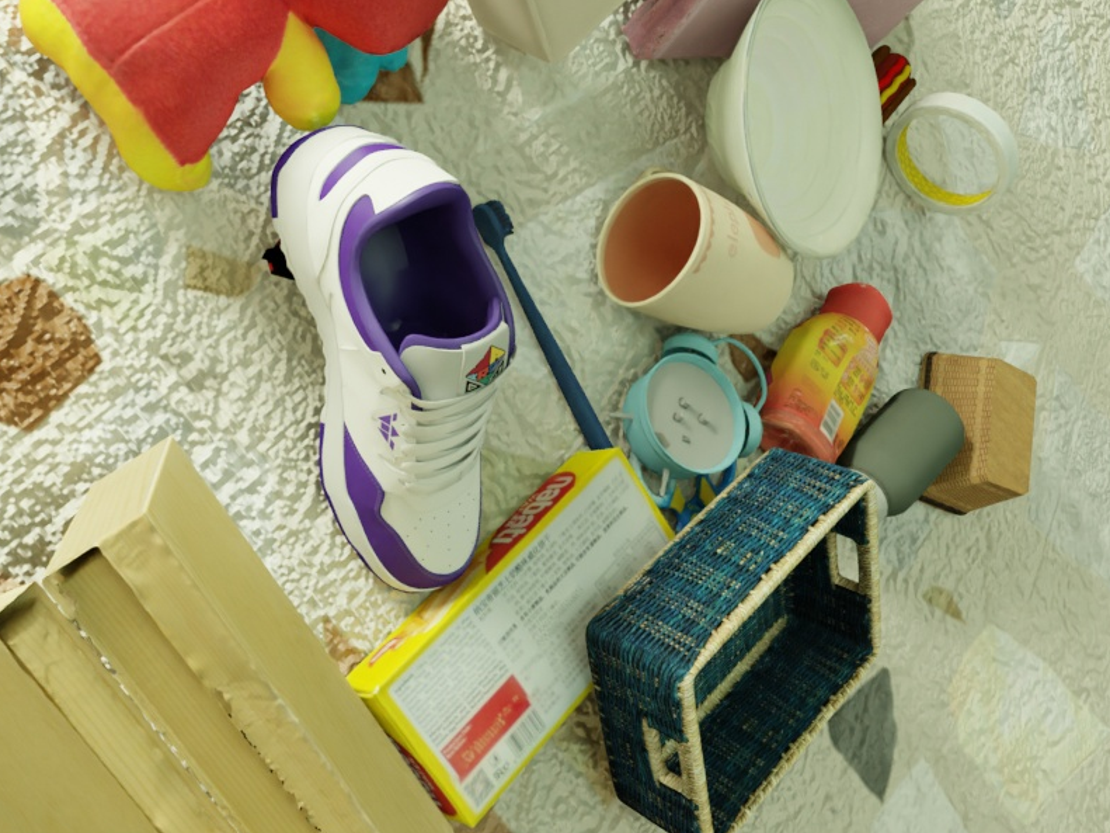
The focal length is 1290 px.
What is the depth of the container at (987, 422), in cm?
92.8
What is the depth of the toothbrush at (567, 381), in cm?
74.9
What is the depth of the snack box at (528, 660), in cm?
69.7
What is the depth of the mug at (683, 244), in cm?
78.9
